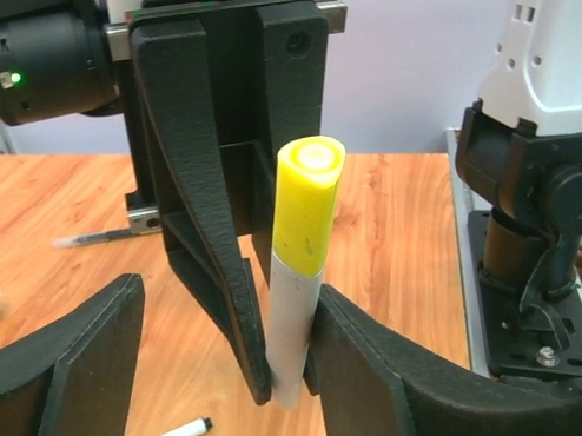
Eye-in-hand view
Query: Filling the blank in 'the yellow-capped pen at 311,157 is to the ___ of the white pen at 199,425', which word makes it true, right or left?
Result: right
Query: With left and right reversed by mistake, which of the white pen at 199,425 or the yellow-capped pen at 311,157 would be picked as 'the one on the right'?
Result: the white pen
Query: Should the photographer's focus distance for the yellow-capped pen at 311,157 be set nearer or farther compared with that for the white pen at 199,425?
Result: nearer
